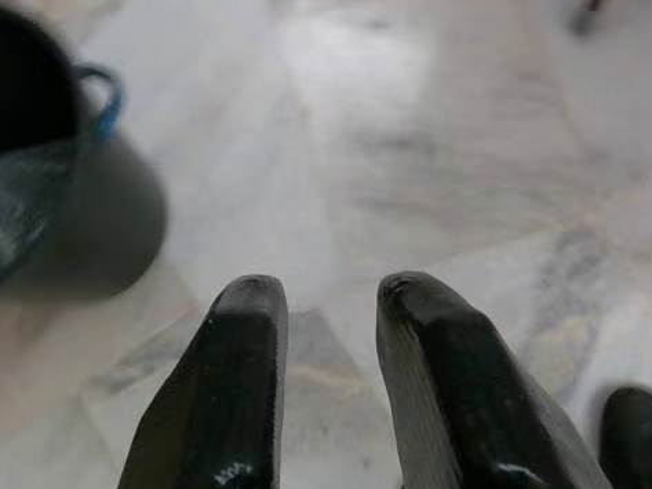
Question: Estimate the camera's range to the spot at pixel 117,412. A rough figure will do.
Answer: Maybe 70 centimetres.

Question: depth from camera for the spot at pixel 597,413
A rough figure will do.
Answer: It's 63 centimetres away.

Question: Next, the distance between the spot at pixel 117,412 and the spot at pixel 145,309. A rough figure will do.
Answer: Around 14 centimetres.

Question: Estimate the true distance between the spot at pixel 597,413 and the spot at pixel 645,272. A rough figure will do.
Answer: Somewhere around 17 centimetres.

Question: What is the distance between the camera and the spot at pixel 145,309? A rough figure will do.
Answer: Close to 72 centimetres.

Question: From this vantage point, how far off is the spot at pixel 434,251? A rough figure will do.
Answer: That's 68 centimetres.

